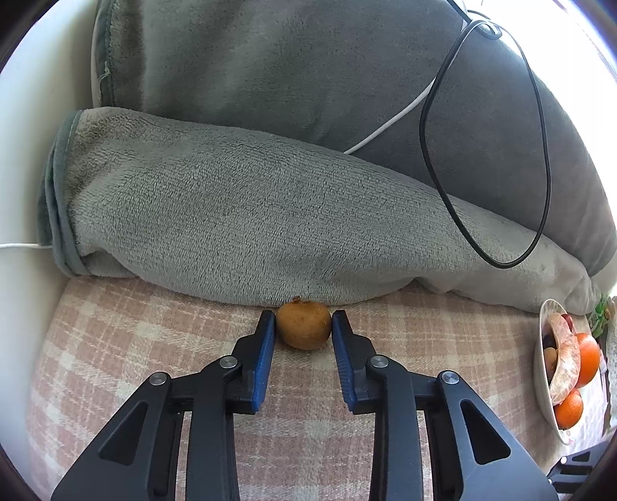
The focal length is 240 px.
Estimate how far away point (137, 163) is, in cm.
9.2
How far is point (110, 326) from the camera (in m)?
0.099
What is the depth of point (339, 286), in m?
0.133
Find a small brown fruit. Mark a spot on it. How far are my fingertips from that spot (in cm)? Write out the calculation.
Where the fingertips would meet: pixel (303, 317), depth ≈ 13.1 cm
Small brown fruit: pixel (305, 325), depth ≈ 10.9 cm
Ahead = object depth − fingertip depth = 10.9 − 13.1 = -2.2 cm
Right of the fingertips ≈ 0.1 cm
Down from the fingertips ≈ -0.2 cm
Total distance = √(ahead² + right² + down²) = √((-2.2)² + 0.1² + (-0.2)²) = 2.2 cm
